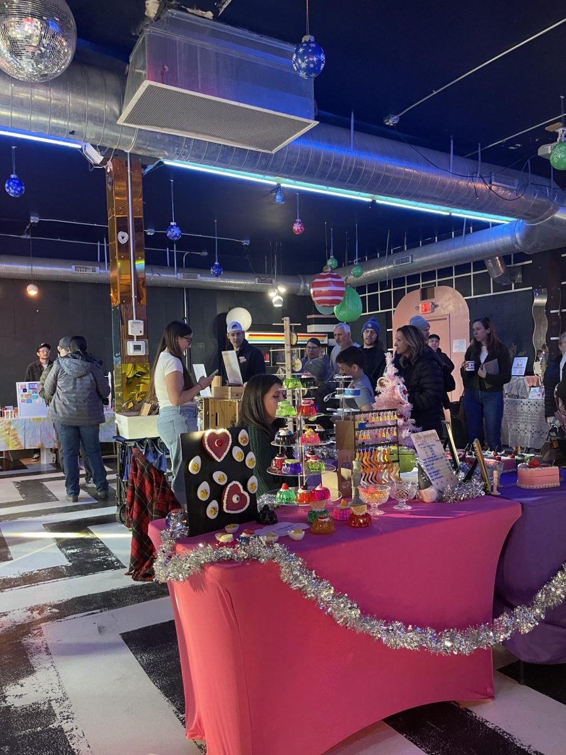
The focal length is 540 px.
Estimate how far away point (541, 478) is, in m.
2.172
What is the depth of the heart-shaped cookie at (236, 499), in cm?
169.6
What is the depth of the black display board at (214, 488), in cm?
165.1
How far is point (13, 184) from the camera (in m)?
5.188
